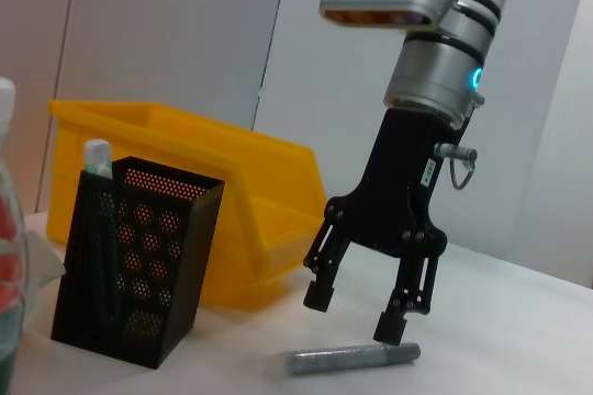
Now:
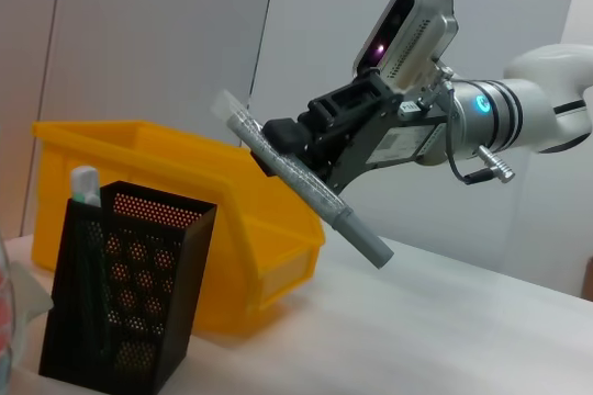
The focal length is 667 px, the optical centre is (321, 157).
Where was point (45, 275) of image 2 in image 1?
[58, 249]
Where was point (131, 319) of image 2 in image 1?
[138, 282]
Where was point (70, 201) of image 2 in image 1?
[83, 172]
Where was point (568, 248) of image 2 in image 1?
[580, 244]
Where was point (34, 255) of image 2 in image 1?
[49, 230]
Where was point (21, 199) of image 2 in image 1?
[37, 176]
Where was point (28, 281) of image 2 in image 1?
[41, 249]
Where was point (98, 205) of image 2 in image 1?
[109, 177]
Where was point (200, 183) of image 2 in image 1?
[209, 161]
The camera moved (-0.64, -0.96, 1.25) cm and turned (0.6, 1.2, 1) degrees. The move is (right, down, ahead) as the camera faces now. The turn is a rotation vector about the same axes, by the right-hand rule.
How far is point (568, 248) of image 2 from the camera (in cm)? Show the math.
In image 1: (580, 244)
Lens distortion: small
Without the rotation = (580, 244) rotated by (-0.6, -1.2, -1) degrees = (566, 246)
Shift in x = 566 - 568 = -2 px, too small to triangulate
Estimated depth ≈ 303.2 cm
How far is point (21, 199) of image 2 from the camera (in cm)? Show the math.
In image 1: (37, 176)
Lens distortion: small
Without the rotation = (37, 176) rotated by (-0.6, -1.2, -1) degrees = (21, 188)
Shift in y = 188 - 199 = -11 px
Pixels from centre = 188 - 157 = 31 px
Depth = (focal length · move down - pixels from centre · move ahead) / shift = (667 · (-0.96) - 31 · 1.25) / (-11) = (-640.32 - 38.75) / (-11) = -679.07 / (-11) = 61.7 cm
